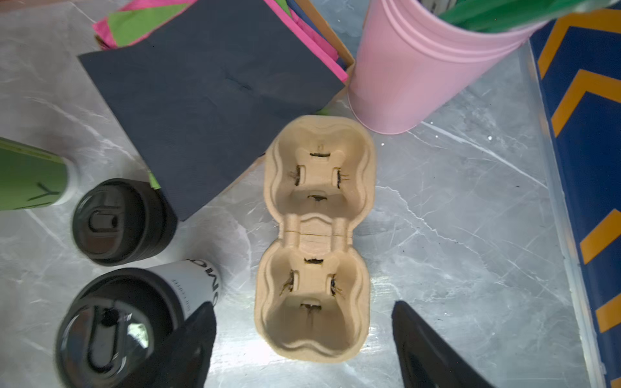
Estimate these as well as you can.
> In photo terms, if a rope tied to the pink tumbler at column 419, row 67 is pulled leftwards, does the pink tumbler at column 419, row 67 move toward the centre or away from the centre?
toward the centre
> Approaching the takeout coffee at column 134, row 319 to sweep it over to the pulp cup carrier at column 315, row 235: come at it from the right or left, in camera terms?
left
> Would it be false to say the pulp cup carrier at column 315, row 235 is to the left of the pink tumbler at column 419, row 67 from the camera's view?
no
> If you faced the camera, which of your ears, right or left, would be nearer to the napkins at column 208, row 111?
right
> Which side of the takeout coffee at column 134, row 319 do I put my fingers on to slide it closer to the gripper, left or right, in the camera view?
left
